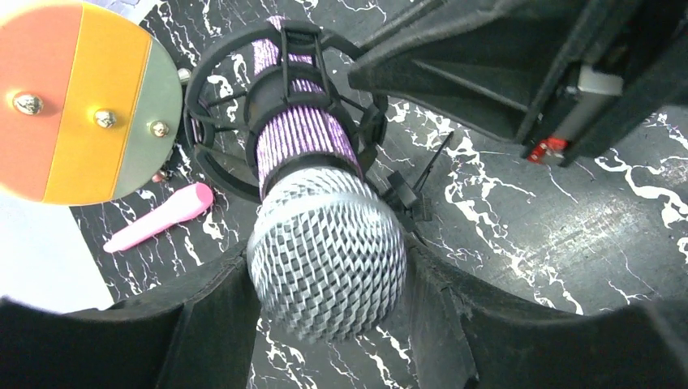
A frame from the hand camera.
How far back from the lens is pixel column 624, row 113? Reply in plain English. Somewhere near 9.6cm.
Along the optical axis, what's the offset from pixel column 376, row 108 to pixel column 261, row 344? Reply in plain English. 31.9cm farther.
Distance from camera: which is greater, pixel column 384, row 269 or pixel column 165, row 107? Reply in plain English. Pixel column 165, row 107 is further.
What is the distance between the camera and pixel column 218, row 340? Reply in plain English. Pixel column 218, row 340 sits about 8.9cm away.
